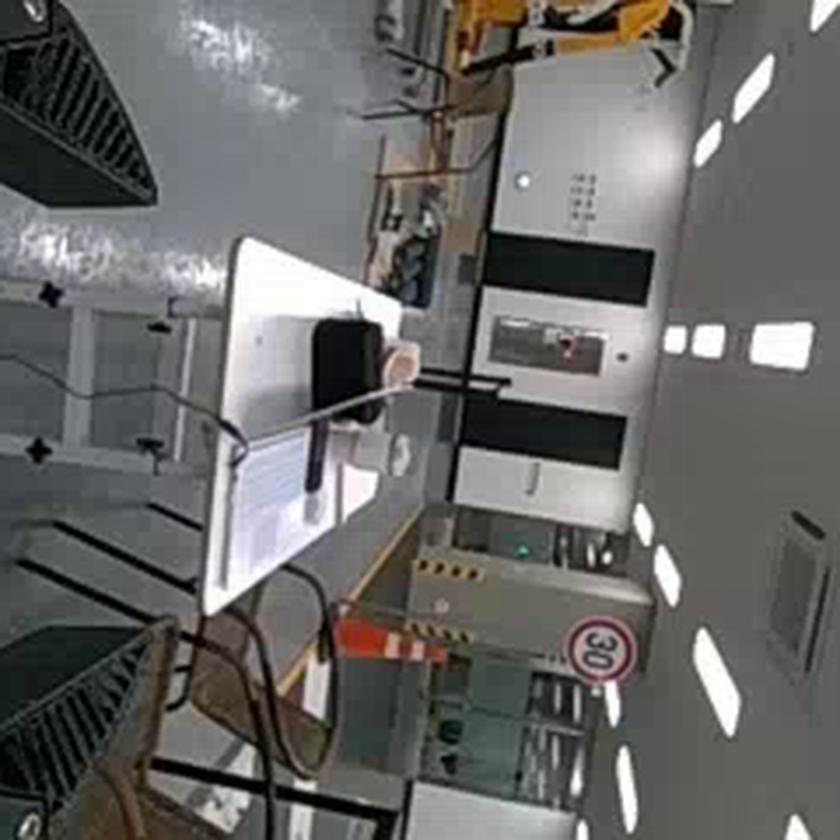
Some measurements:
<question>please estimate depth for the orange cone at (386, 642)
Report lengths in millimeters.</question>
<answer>4791 millimeters</answer>
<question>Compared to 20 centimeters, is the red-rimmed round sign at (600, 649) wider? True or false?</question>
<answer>true</answer>
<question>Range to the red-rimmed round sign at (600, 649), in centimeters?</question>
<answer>482.0 centimeters</answer>
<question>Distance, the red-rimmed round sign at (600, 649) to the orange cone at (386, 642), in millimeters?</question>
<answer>1359 millimeters</answer>
